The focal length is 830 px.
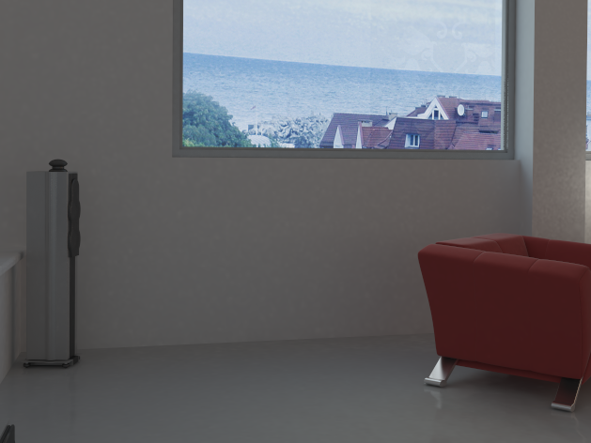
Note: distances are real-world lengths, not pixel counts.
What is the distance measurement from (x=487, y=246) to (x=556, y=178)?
1.24 m

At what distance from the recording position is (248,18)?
549 cm

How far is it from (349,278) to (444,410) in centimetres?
174

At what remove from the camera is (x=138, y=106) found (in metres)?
5.29

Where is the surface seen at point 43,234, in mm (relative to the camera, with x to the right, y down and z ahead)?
(-1417, 67, 4835)

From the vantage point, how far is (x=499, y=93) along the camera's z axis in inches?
230

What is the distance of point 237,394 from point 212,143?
1861 mm

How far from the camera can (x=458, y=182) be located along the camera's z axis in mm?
5700

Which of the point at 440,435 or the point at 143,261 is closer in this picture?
the point at 440,435

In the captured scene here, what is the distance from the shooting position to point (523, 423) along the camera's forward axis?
3781 millimetres

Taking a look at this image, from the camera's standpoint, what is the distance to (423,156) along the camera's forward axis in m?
5.75

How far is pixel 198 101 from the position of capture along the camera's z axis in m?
5.48

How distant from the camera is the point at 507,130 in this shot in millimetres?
5842

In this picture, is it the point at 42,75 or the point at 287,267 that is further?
the point at 287,267

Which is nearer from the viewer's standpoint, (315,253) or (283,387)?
(283,387)

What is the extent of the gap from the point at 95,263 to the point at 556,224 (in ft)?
10.1

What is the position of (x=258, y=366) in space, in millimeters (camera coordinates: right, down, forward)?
(-206, 831, 4870)

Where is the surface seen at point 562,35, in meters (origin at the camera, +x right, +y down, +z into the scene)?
(1.83, -1.28, 5.54)

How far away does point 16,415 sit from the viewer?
4.01 metres

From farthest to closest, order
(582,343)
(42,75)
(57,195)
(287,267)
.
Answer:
(287,267), (42,75), (57,195), (582,343)

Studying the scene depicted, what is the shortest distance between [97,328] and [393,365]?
1.87 metres

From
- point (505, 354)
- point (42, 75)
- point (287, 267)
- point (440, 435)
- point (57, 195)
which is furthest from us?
point (287, 267)

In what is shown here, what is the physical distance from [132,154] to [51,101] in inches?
22.7
